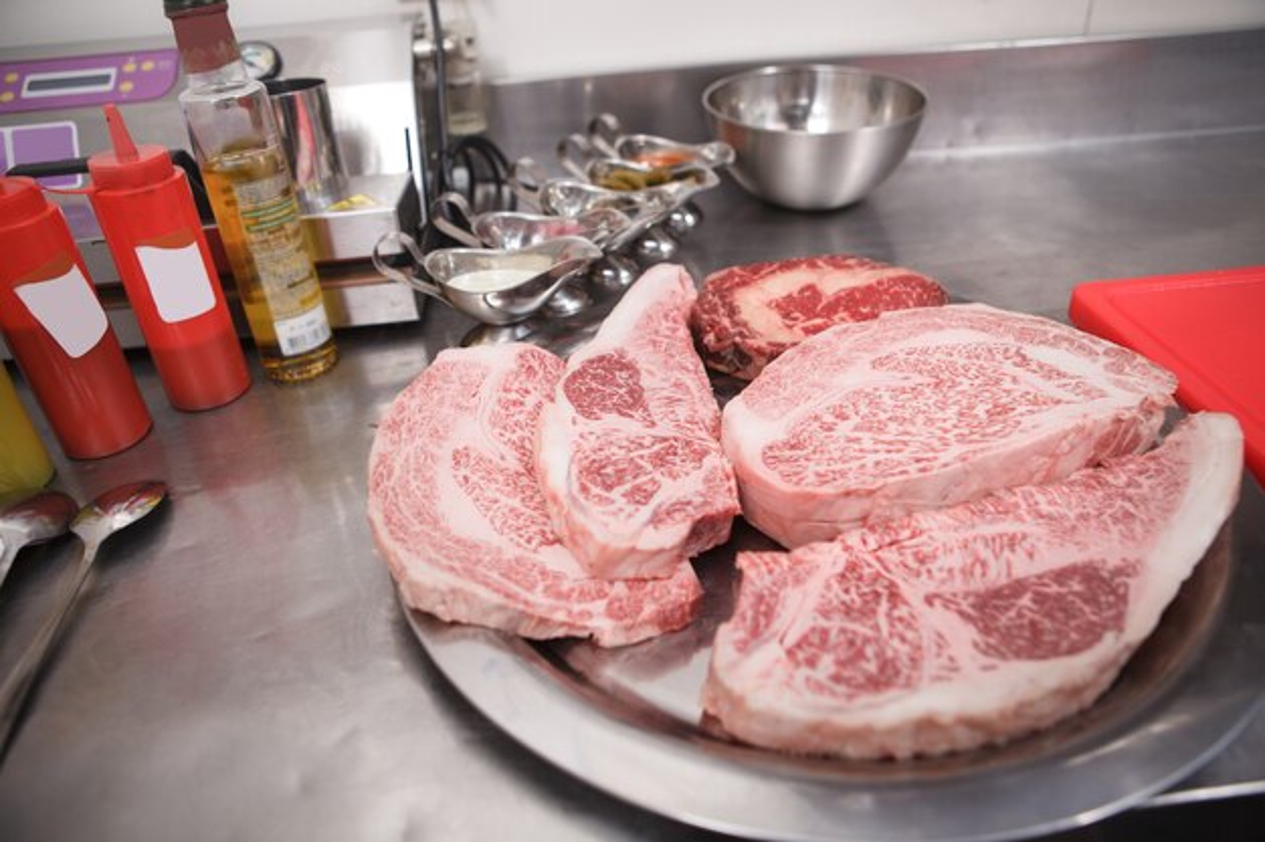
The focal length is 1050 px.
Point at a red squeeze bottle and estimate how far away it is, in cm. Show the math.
Location: (168, 271)
Endpoints: (108, 106), (217, 404)
Apparent size = √((217 - 108)² + (404 - 106)²) = 317 px
Physical size ≈ 19.7 cm
Distance = focal length · physical size / apparent size = 1050 · 19.7 / 317 = 65.3 cm
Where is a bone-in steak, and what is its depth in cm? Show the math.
Location: (970, 608)
Endpoints: (712, 713), (1233, 499)
Apparent size = √((1233 - 712)² + (713 - 499)²) = 563 px
Physical size ≈ 26.5 cm
Distance = focal length · physical size / apparent size = 1050 · 26.5 / 563 = 49.4 cm
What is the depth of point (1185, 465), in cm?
54.3
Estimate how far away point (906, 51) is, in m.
0.99
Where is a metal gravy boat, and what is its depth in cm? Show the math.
Location: (490, 275)
Endpoints: (374, 267), (597, 259)
Apparent size = √((597 - 374)² + (267 - 259)²) = 223 px
Physical size ≈ 15.7 cm
Distance = focal length · physical size / apparent size = 1050 · 15.7 / 223 = 73.9 cm
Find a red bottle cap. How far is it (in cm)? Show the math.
Location: (128, 158)
Endpoints: (106, 124), (160, 180)
Apparent size = √((160 - 106)² + (180 - 124)²) = 78 px
Physical size ≈ 4.6 cm
Distance = focal length · physical size / apparent size = 1050 · 4.6 / 78 = 61.9 cm
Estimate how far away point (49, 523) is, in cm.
60.6
